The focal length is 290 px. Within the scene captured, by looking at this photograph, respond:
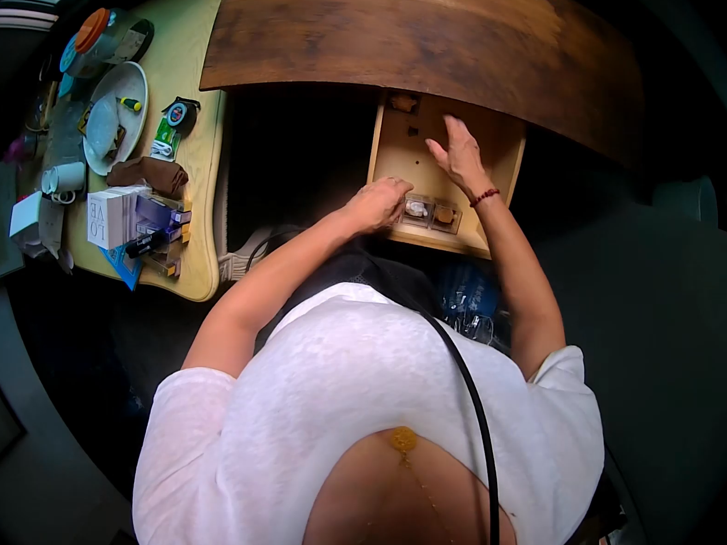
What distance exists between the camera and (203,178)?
50.2cm

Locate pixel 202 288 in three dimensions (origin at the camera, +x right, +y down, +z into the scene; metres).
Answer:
(-0.363, 0.037, 0.572)

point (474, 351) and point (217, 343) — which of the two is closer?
point (474, 351)

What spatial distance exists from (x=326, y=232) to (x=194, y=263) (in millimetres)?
396

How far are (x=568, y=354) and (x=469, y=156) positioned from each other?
0.292 metres

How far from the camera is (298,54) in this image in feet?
1.109

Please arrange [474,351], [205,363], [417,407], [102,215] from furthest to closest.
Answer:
[102,215]
[205,363]
[474,351]
[417,407]

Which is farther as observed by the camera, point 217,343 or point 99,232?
point 99,232

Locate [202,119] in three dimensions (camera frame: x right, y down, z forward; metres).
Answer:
(-0.331, -0.320, 0.460)

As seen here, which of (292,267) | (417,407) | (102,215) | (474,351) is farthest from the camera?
(102,215)

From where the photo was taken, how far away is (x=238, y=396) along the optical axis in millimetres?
191

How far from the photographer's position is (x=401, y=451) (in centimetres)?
16.7

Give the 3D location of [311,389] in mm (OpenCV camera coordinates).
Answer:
(-37, 85, 191)

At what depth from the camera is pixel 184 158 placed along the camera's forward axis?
0.486 metres

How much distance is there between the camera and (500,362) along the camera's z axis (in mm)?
217

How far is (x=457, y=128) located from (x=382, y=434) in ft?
1.312

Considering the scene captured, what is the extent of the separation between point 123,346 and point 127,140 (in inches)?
86.81

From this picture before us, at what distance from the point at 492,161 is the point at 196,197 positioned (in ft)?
2.063

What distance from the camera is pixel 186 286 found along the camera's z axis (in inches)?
22.60

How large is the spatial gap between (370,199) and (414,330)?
0.697ft

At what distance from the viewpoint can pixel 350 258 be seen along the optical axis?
387mm

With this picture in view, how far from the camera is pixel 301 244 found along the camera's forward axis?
13.59 inches

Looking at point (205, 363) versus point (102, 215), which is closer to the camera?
point (205, 363)
